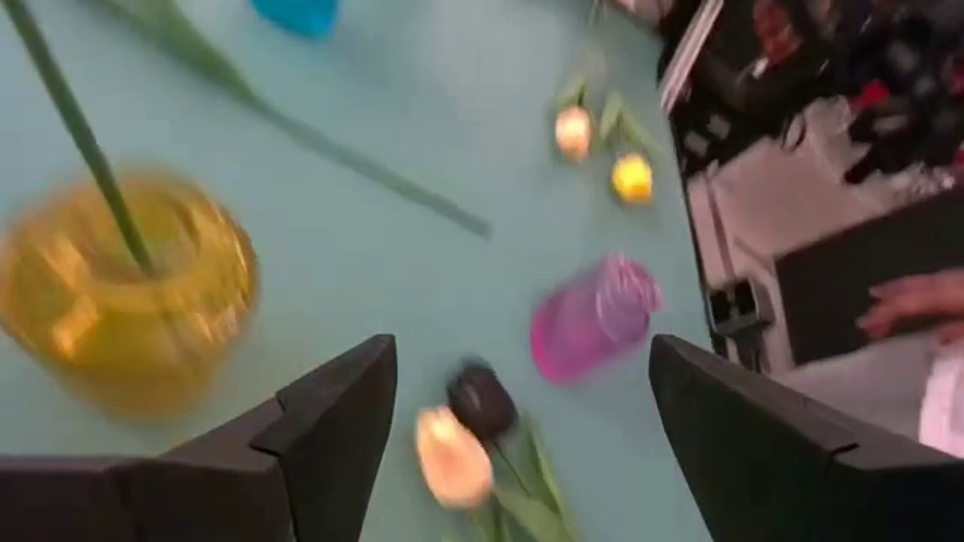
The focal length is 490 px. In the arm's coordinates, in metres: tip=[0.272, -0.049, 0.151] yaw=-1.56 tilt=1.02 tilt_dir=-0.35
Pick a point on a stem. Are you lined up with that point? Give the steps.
Stem: pixel (131, 240)
Spot straight below the gripper: (331, 483)
Offset right in the picture ≈ -0.096 m
Offset up in the picture ≈ 0.050 m
Picture right, in the arm's axes = (cos(yaw), sin(yaw)) = (cos(-1.56), sin(-1.56)) = (0.011, -1.000)
Picture up, in the arm's axes = (-sin(yaw), cos(yaw)) = (1.000, 0.011)
Move = offset right × picture right + offset up × picture up = -0.096 × (0.011, -1.000) + 0.050 × (1.000, 0.011) = (0.049, 0.097) m
New position = tip + move = (0.272, -0.049) + (0.049, 0.097) = (0.321, 0.048) m
Distance to move = √(0.049² + 0.097²) = 0.109 m
Lined up (within 0.02 m)? 0.109 ≥ 0.02, so no
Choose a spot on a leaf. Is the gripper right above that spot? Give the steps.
Leaf: pixel (536, 518)
Spot straight below the gripper: (331, 483)
Offset right in the picture ≈ 0.118 m
Offset up in the picture ≈ -0.009 m
Picture right, in the arm's axes = (cos(yaw), sin(yaw)) = (cos(-1.56), sin(-1.56)) = (0.011, -1.000)
Picture up, in the arm's axes = (-sin(yaw), cos(yaw)) = (1.000, 0.011)
Move = offset right × picture right + offset up × picture up = 0.118 × (0.011, -1.000) + (-0.009) × (1.000, 0.011) = (-0.008, -0.118) m
New position = tip + move = (0.272, -0.049) + (-0.008, -0.118) = (0.264, -0.167) m
Distance to move = √((-0.008)² + (-0.118)²) = 0.118 m
Lined up (within 0.02 m)? 0.118 ≥ 0.02, so no
